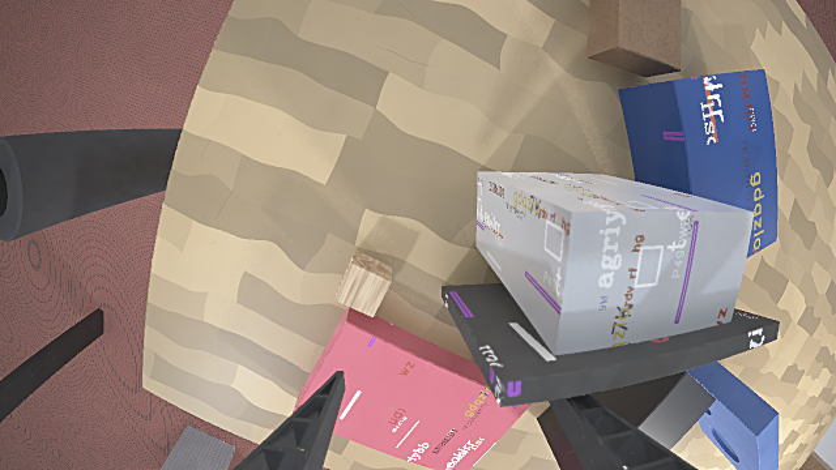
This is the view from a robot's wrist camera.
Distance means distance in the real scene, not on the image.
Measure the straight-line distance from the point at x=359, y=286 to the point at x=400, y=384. About 6.7 centimeters.
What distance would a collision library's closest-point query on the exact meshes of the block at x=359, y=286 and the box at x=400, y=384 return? About 0.8 centimeters.
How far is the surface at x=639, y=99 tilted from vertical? About 0°.
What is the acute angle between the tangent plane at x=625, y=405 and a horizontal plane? About 90°.
